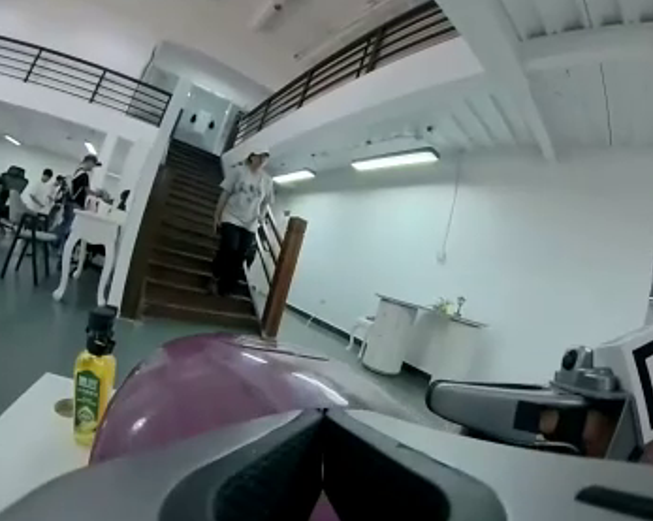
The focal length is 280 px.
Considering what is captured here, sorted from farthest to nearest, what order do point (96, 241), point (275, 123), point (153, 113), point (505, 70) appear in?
point (153, 113), point (275, 123), point (96, 241), point (505, 70)

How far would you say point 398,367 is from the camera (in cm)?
273.8

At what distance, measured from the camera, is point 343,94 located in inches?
109.29

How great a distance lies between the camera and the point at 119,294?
1.97 metres

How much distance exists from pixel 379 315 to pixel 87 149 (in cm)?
694.3

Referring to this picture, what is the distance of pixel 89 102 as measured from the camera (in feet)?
13.80

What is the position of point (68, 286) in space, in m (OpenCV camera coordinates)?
(-2.513, 0.239, 2.185)

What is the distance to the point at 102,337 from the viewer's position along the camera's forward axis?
311mm

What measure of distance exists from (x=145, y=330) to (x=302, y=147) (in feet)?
9.70

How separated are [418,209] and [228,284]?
2.42m

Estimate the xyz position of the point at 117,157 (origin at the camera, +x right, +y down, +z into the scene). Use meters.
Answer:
(-4.179, -2.127, 4.776)

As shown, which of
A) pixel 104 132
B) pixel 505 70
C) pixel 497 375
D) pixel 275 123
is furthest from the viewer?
pixel 104 132

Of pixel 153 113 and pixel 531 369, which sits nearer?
pixel 531 369

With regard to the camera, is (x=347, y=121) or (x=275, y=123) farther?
(x=275, y=123)

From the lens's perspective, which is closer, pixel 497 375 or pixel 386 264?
pixel 497 375

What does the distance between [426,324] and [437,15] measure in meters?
3.22

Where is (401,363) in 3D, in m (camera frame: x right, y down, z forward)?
(0.782, 1.067, 2.787)

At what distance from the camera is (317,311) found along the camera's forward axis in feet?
14.10

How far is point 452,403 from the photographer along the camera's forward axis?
0.18 m

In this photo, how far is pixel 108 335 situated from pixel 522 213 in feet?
10.13

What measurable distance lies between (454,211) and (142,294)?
3200 mm

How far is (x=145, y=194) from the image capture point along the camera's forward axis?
6.588 ft

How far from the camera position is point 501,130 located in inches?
97.24
